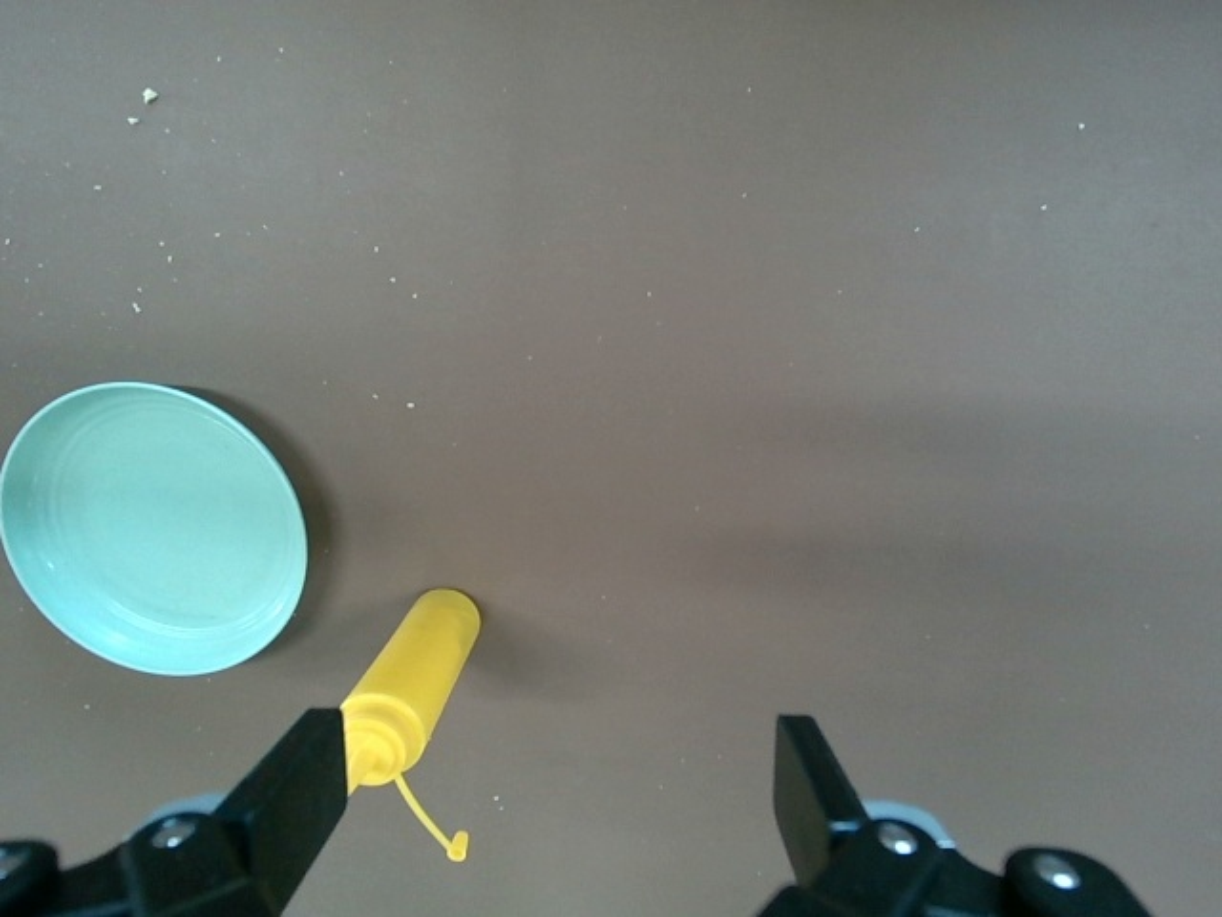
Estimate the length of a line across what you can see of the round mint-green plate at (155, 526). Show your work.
Real size ≈ 19.8 cm
Opposite edges: (38, 414), (268, 643)
Size in the image = sqrt((268 - 38)^2 + (643 - 414)^2) = 325 px
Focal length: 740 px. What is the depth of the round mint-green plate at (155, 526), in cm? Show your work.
Distance = focal length * real size / size in the image = 740 * 19.8 / 325 = 45.1 cm
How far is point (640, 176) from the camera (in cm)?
42.3
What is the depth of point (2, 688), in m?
0.532
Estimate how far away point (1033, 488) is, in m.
0.461
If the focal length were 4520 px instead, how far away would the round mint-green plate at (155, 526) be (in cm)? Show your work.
Distance = focal length * real size / size in the image = 4520 * 19.8 / 325 = 275.4 cm
